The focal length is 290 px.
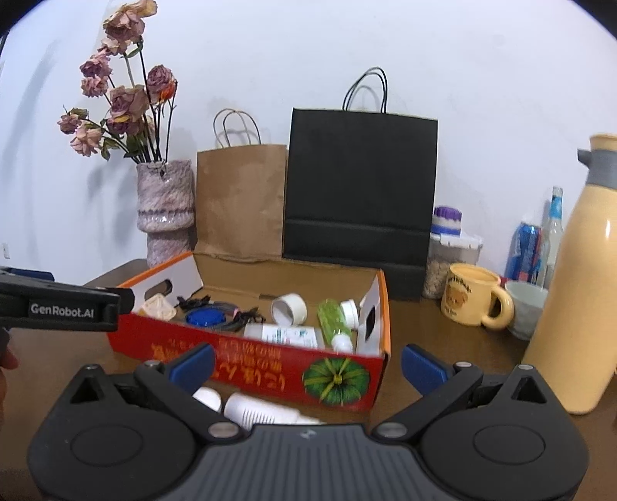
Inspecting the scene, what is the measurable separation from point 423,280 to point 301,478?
49.1cm

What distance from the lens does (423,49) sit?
43.0cm

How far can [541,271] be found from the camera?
1.635 ft

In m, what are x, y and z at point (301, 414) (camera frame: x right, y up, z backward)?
(-0.008, -0.126, -0.245)

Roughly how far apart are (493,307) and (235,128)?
0.62 m

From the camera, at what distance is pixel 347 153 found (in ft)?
1.46

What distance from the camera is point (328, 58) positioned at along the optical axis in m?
0.47

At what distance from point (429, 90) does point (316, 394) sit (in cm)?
59.7

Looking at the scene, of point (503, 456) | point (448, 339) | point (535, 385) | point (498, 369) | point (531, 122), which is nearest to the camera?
point (503, 456)

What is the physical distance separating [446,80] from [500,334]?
0.52m

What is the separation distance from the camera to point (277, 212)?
536 mm

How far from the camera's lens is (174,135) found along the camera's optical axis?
57.4 cm

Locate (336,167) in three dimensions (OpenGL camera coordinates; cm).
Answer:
(4.4, 18.7, -45.4)

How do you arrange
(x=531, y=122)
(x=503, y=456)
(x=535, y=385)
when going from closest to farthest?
(x=503, y=456) < (x=535, y=385) < (x=531, y=122)

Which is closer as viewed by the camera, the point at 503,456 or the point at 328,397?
the point at 503,456

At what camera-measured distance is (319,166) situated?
458 mm

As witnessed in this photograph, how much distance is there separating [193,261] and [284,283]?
170 millimetres

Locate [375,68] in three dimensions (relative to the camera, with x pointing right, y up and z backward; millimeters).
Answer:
(134, 437, -466)

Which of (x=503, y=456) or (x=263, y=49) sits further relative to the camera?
(x=263, y=49)

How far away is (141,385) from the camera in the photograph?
7.2cm

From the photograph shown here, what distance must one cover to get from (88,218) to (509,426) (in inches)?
39.72

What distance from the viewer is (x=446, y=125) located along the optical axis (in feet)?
1.60

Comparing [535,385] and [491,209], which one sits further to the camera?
[491,209]
